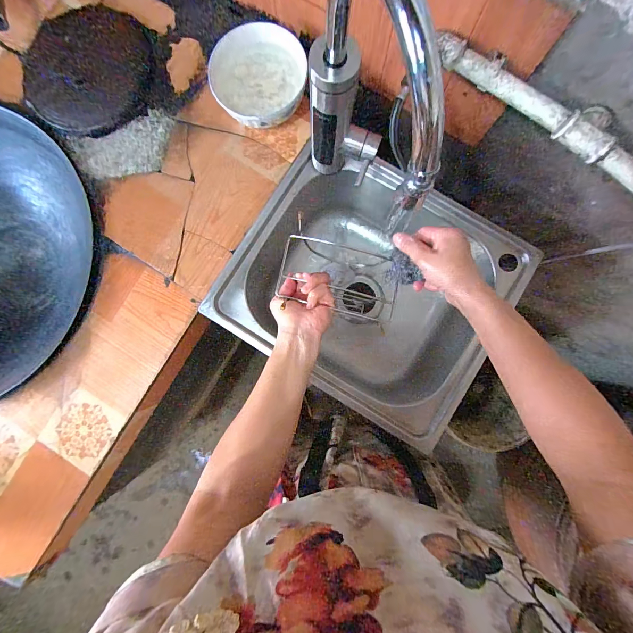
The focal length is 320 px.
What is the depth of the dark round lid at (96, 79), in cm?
56.8
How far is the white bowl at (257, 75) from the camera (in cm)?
52.4
